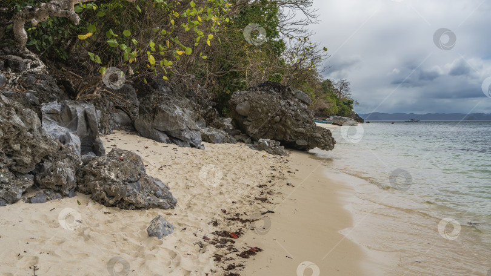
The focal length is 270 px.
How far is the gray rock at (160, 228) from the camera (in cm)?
299.6
